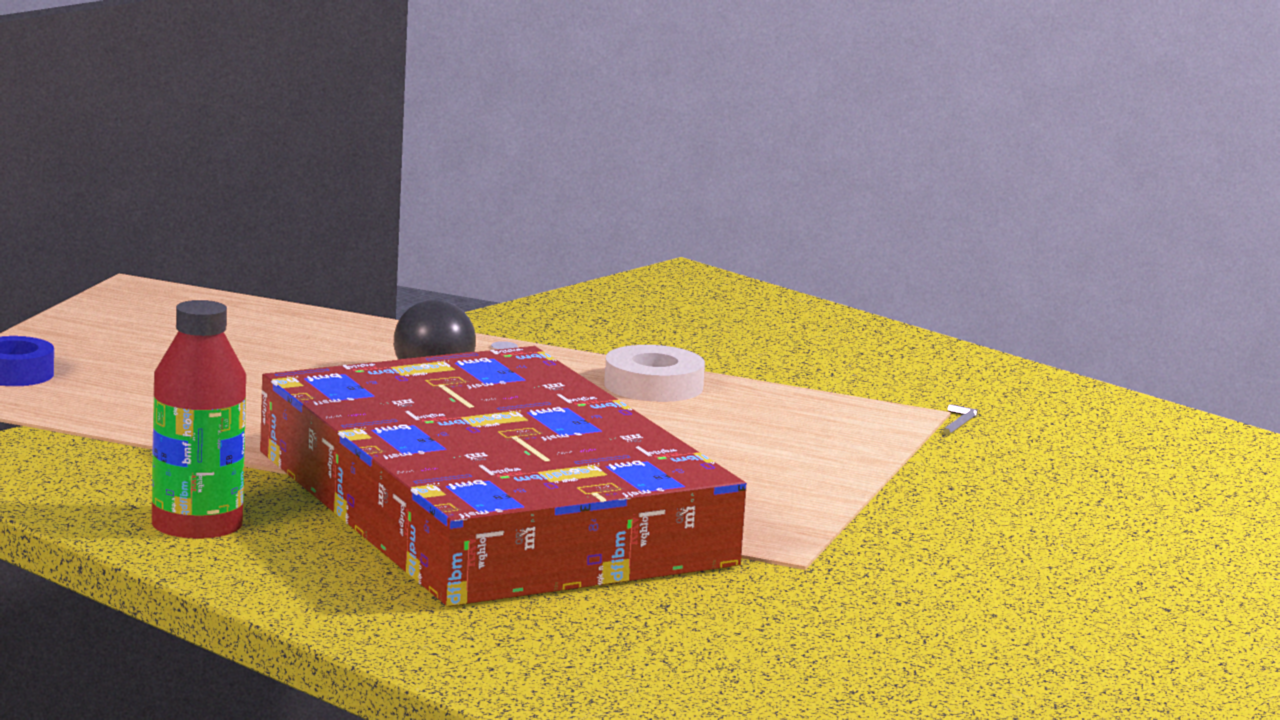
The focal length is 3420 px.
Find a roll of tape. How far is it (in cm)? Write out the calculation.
Pixel: (654, 373)
Edges: (605, 370), (703, 376)
Size in pixels = sqrt((703 - 605)^2 + (376 - 370)^2) = 98 px
Actual size ≈ 6.8 cm
Depth = focal length * actual size / size in pixels = 3420 * 6.8 / 98 = 237.3 cm
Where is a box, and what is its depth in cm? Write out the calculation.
Pixel: (500, 473)
Edges: (312, 494), (702, 454)
Size in pixels = sqrt((702 - 312)^2 + (494 - 454)^2) = 392 px
Actual size ≈ 24.3 cm
Depth = focal length * actual size / size in pixels = 3420 * 24.3 / 392 = 212.0 cm
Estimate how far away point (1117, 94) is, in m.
4.47
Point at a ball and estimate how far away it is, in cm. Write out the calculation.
Pixel: (433, 331)
Edges: (394, 331), (471, 323)
Size in pixels = sqrt((471 - 394)^2 + (331 - 323)^2) = 77 px
Actual size ≈ 5.2 cm
Depth = focal length * actual size / size in pixels = 3420 * 5.2 / 77 = 231.0 cm
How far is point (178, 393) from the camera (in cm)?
201.4
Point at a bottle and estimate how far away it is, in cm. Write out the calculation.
Pixel: (199, 428)
Edges: (197, 538), (201, 300)
Size in pixels = sqrt((201 - 197)^2 + (538 - 300)^2) = 238 px
Actual size ≈ 14.2 cm
Depth = focal length * actual size / size in pixels = 3420 * 14.2 / 238 = 204.1 cm
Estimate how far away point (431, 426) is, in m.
2.09
